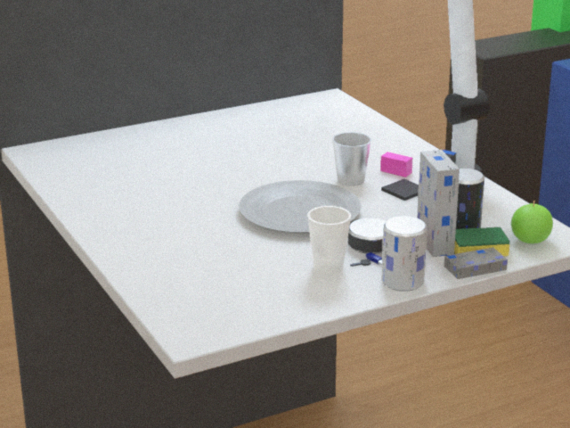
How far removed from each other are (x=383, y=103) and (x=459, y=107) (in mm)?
3177

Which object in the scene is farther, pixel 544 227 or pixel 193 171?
pixel 193 171

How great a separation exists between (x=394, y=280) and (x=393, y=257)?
0.142 ft

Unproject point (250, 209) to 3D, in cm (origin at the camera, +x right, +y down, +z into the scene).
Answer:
(-6.6, -0.9, 233.2)

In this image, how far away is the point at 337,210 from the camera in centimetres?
212.9

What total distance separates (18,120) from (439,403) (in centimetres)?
143.9

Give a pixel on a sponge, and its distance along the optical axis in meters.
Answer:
(481, 240), 2.169 meters

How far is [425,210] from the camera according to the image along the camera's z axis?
219.0cm

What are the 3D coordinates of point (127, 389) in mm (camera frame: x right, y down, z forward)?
(-396, 441, 3046)

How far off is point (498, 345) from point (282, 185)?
143.7cm

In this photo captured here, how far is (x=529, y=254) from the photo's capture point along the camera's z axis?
2.185m

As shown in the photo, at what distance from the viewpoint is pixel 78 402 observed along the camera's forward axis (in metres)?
2.992

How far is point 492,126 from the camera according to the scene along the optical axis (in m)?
4.046

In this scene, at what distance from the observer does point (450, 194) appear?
2129 mm

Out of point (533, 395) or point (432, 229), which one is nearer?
point (432, 229)

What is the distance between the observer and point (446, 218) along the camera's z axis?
214.7 centimetres

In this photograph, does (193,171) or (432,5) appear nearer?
(193,171)

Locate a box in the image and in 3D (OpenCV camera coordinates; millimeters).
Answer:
(396, 164), at (231, -102, 2497)

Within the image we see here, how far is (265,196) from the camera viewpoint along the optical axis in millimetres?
2390
